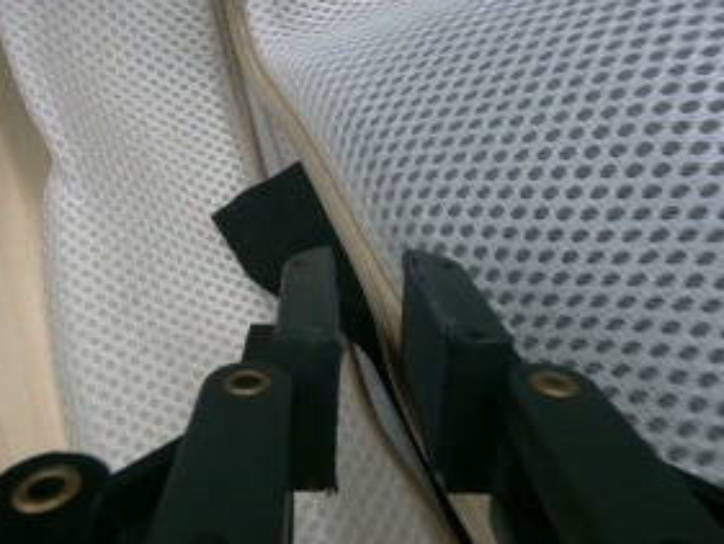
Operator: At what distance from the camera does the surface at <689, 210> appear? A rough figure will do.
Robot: It's about 0.10 m away.
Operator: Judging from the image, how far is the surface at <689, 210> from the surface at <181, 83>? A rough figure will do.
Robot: roughly 0.15 m
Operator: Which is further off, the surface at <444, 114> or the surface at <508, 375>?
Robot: It's the surface at <444, 114>.
